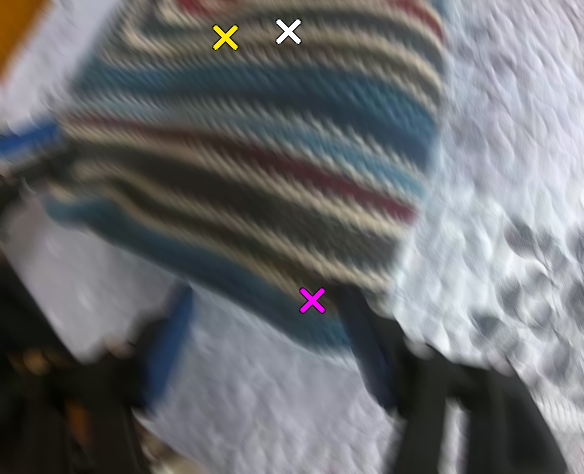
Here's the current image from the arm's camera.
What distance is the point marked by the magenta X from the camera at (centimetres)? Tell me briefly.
Approximately 13.0 centimetres.
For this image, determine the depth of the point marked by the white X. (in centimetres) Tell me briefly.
About 11.9 centimetres from the camera.
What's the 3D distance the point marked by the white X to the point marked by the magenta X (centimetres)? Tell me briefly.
Just about 12.7 centimetres.
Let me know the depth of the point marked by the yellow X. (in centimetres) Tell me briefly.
13.6 centimetres or so.
